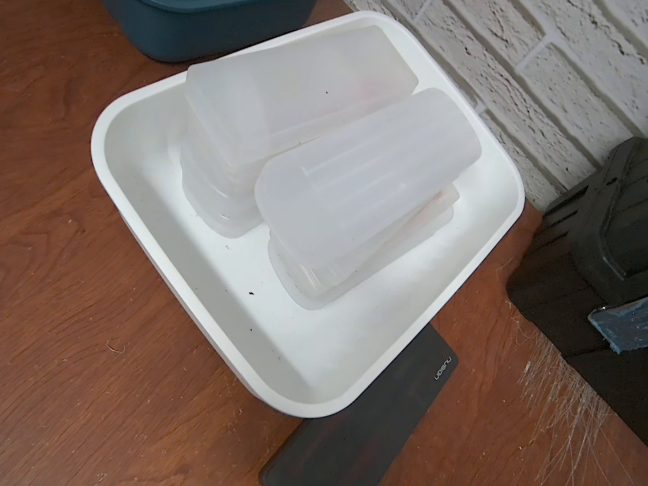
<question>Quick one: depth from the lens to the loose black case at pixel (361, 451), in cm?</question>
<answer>Approx. 29.0 centimetres</answer>
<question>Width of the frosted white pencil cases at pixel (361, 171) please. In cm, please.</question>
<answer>Approx. 7.7 centimetres</answer>
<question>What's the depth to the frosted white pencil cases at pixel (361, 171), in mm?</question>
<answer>Approx. 285 millimetres</answer>
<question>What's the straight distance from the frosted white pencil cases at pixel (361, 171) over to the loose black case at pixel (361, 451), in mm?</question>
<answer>Approx. 196 millimetres</answer>
